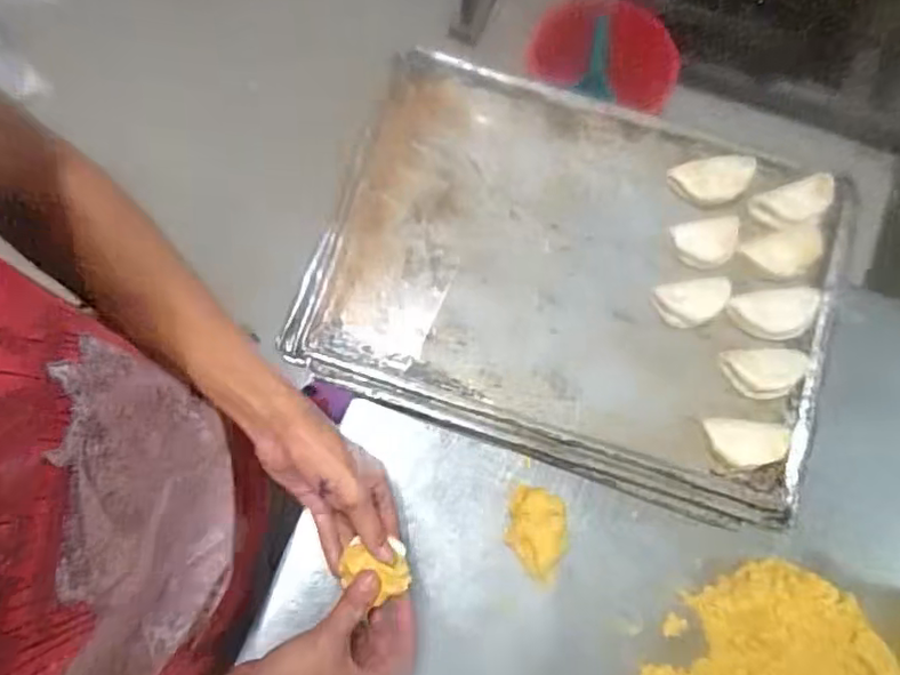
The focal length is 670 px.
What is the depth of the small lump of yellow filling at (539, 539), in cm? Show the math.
Opposite edges: (540, 487), (531, 577)
Real span ~ 8.0 cm
Span in pixels = sqrt((540 - 531)**2 + (577 - 487)**2) = 90 px
Depth = focal length * real span / span in pixels = 670 * 8.0 / 90 = 59.6 cm
